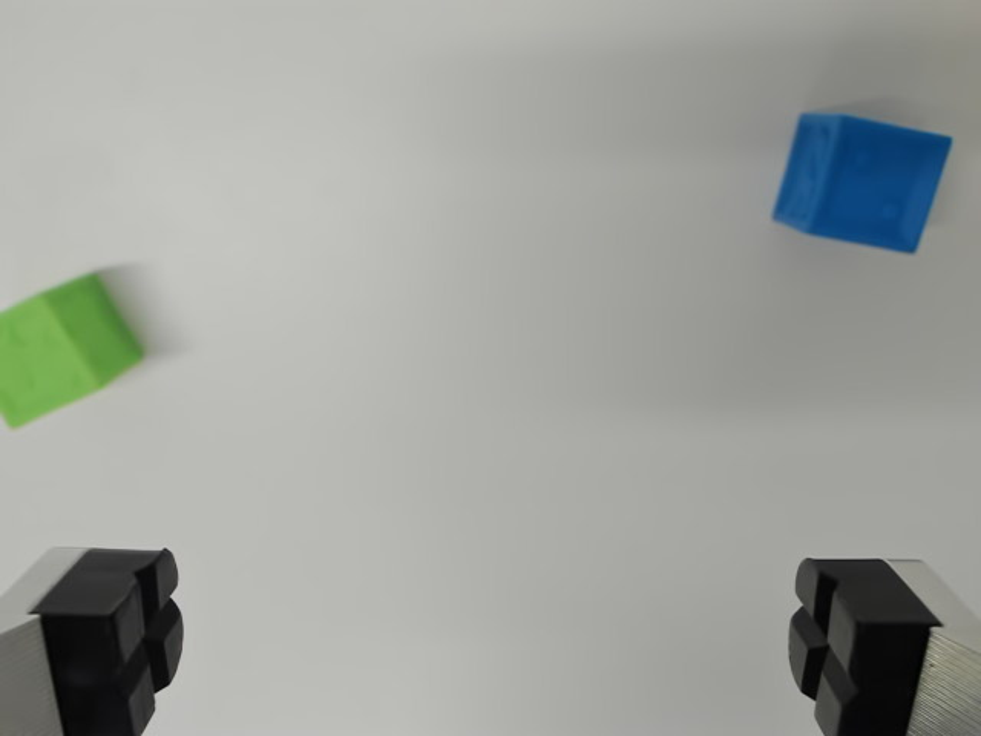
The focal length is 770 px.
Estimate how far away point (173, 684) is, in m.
0.507
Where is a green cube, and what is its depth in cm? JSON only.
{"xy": [62, 350], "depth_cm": 38.6}
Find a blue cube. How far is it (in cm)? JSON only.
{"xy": [862, 181], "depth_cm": 35.6}
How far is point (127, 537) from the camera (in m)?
0.475
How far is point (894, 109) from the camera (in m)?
0.395
